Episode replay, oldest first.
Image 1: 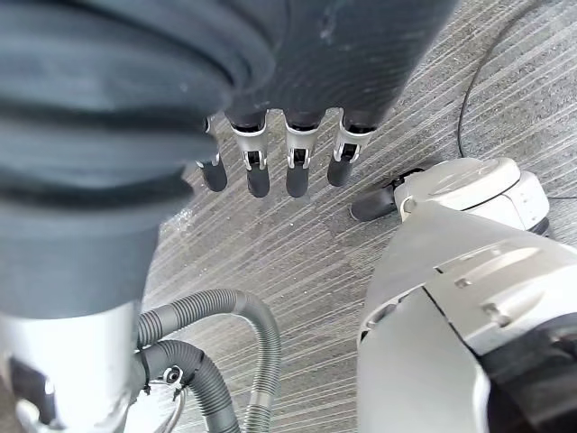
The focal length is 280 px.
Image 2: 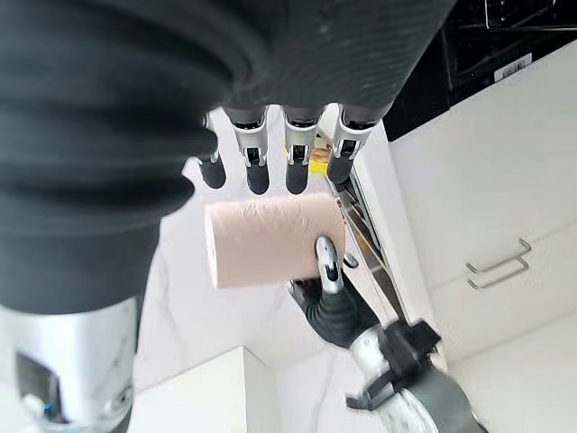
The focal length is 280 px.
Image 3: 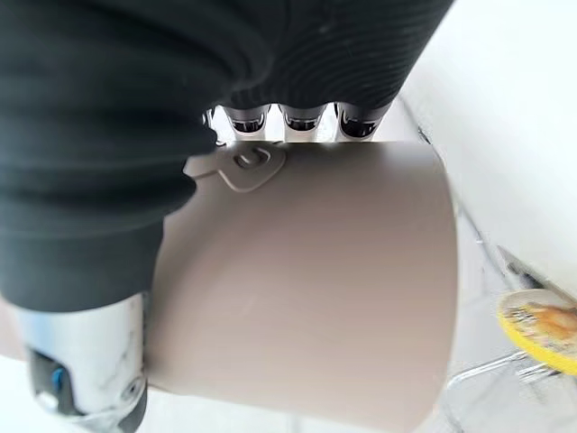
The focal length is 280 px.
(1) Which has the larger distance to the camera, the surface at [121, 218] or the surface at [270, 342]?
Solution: the surface at [270, 342]
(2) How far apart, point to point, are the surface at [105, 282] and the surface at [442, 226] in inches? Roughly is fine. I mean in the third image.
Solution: 3 inches
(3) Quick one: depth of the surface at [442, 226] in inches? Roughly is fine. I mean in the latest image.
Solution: 3 inches
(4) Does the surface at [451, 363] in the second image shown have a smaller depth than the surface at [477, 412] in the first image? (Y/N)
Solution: N
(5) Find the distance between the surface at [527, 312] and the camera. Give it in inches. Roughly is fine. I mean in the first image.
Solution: 5 inches
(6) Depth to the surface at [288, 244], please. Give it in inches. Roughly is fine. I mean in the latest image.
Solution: 3 inches
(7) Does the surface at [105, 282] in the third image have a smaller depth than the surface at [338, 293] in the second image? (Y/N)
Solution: Y
